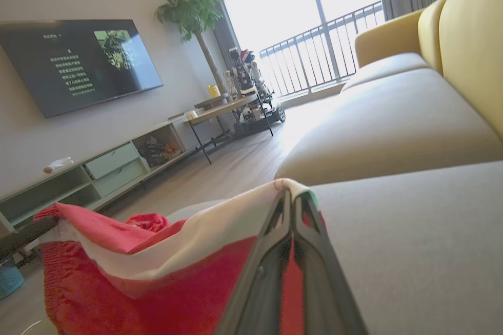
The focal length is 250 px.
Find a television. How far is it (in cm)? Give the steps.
Pixel: (80, 59)
Edges: (66, 20), (89, 105)
Apparent size = sqrt((89 - 66)^2 + (105 - 20)^2) = 88 px
Real size ≈ 76.6 cm
Depth = focal length * real size / apparent size = 250 * 76.6 / 88 = 217.6 cm
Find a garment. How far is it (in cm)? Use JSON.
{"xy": [139, 282], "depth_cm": 16.4}
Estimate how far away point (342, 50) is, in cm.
371.9
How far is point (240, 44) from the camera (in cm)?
395.9
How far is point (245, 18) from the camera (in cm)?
399.3
